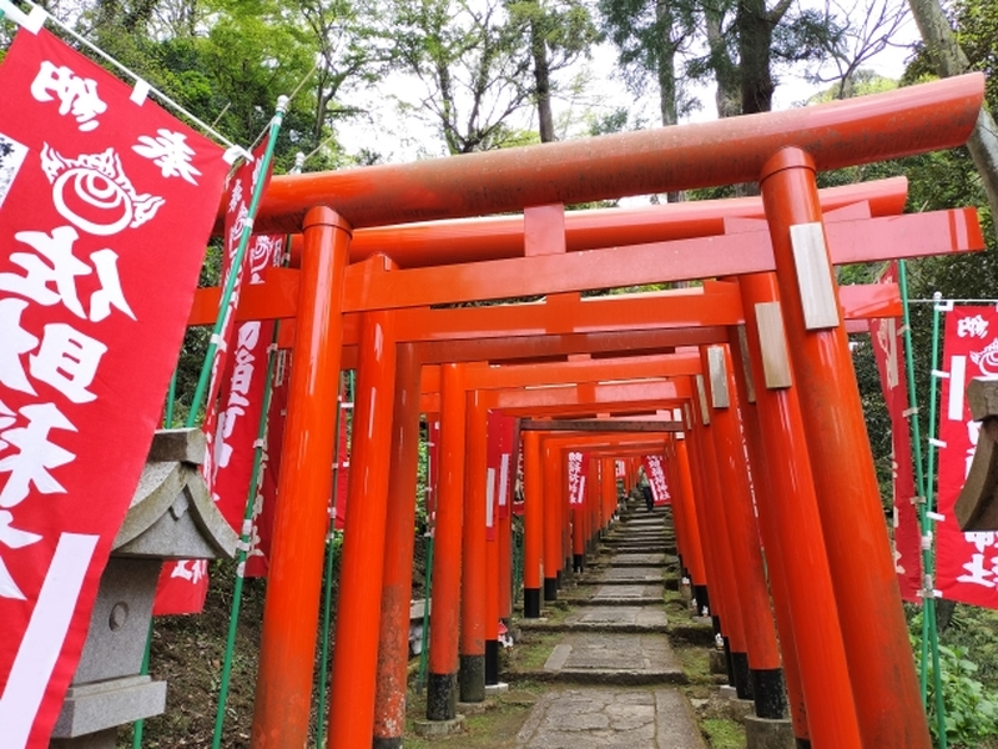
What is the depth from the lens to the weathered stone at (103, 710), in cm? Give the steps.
Edges: (59, 717), (166, 690)
Real span across the view ~ 36.0 cm
Span in the image = sqrt((166 - 59)**2 + (717 - 690)**2) = 110 px
Focal length ~ 730 px
Distance = focal length * real span / span in the image = 730 * 36.0 / 110 = 238.9 cm
